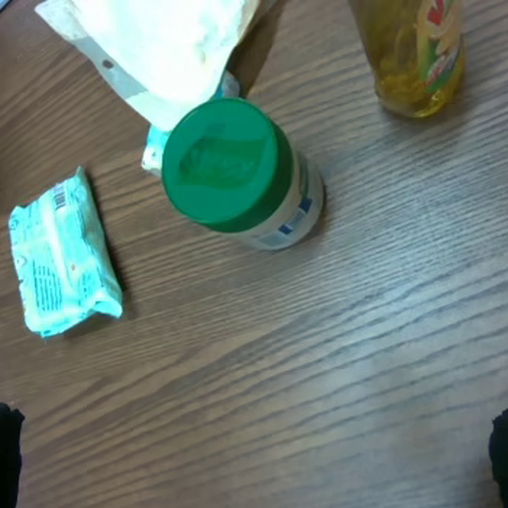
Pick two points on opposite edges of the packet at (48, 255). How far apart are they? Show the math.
Real span ≈ 7.1 cm
Edges: (15, 265), (105, 240)
Span in the image = √((105 - 15)² + (265 - 240)²) = 93 px
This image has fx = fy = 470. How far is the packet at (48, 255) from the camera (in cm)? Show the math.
Distance from the camera = focal length · real span / span in the image = 470 · 7.1 / 93 = 35.9 cm
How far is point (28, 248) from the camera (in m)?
0.35
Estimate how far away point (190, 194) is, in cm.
23.5
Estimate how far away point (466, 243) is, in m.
0.26
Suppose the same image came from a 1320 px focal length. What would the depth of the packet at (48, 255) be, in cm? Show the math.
Distance from the camera = focal length · real span / span in the image = 1320 · 7.1 / 93 = 100.8 cm
